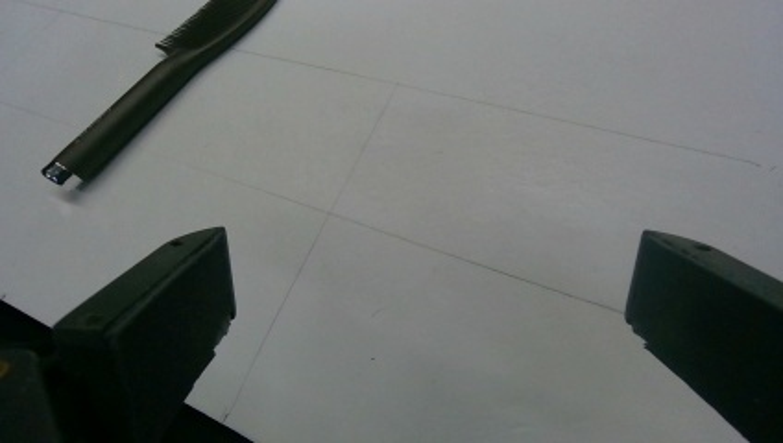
**Along whichever side is longest, how long is the handle in cm? Round it. Number only.**
11

**How much distance lies between the handle at (96,146) and the brush at (211,32), point to point in cm? Round it. Number only.**
11

**Tell me which of the brush and the handle sits nearer to the lens.**
handle

